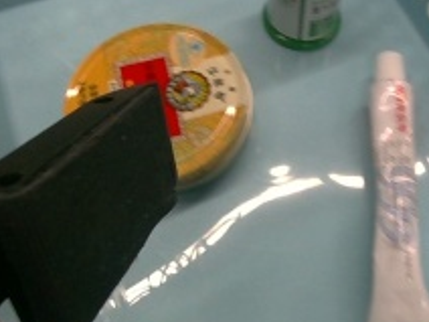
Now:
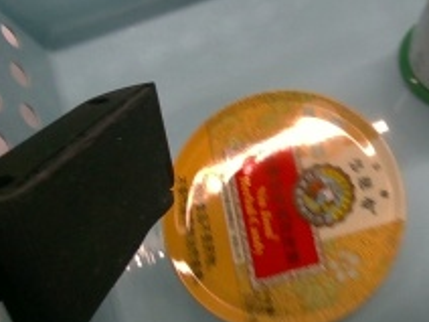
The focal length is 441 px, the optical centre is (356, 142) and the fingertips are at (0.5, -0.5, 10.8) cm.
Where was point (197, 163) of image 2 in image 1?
[94, 71]
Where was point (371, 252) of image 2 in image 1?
[220, 127]
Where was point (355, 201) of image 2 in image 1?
[210, 94]
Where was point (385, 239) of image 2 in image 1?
[231, 119]
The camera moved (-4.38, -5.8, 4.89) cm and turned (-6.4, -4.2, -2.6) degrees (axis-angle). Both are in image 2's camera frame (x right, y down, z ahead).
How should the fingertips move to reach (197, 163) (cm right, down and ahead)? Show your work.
In image 1: (94, 71)
Lens distortion: small
With the camera's turn undone = (94, 71) rotated by (6.4, 4.2, 2.6) degrees = (135, 12)
Shift in y = 12 - 163 = -151 px
Pixels from centre = 12 - 142 = -130 px
Depth = (focal length * move down - pixels from centre * move ahead) / shift = (441 * (-5.8) - (-130) * 4.89) / (-151) = (-2557.8 - (-635.7)) / (-151) = -1922.1 / (-151) = 12.7 cm
Right of the camera = (x - centre x) * depth / focal length = (197 - 356) * 12.7 / 441 = -4.6 cm
Down from the camera = (y - centre y) * depth / focal length = (163 - 142) * 12.7 / 441 = 0.6 cm
From the fingertips = (right, down, depth) - fingertips = (-4.6, 0.6, 12.7) - (0.5, -0.5, 10.8) = (-5.1, 1.1, 1.9) cm
Between the fingers? no
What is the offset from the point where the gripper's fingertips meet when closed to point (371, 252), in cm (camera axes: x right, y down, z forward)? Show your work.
In image 1: (220, 127)
Lens distortion: small
With the camera's turn undone = (220, 127) rotated by (6.4, 4.2, 2.6) degrees = (255, 73)
Shift in y = 73 - 252 = -179 px
Pixels from centre = 73 - 142 = -69 px
Depth = (focal length * move down - pixels from centre * move ahead) / shift = (441 * (-5.8) - (-69) * 4.89) / (-179) = (-2557.8 - (-337.41)) / (-179) = -2220.39 / (-179) = 12.4 cm
Right of the camera = (x - centre x) * depth / focal length = (371 - 356) * 12.4 / 441 = 0.4 cm
Down from the camera = (y - centre y) * depth / focal length = (252 - 142) * 12.4 / 441 = 3.1 cm
From the fingertips = (right, down, depth) - fingertips = (0.4, 3.1, 12.4) - (0.5, -0.5, 10.8) = (-0.1, 3.6, 1.6) cm
Between the fingers? no
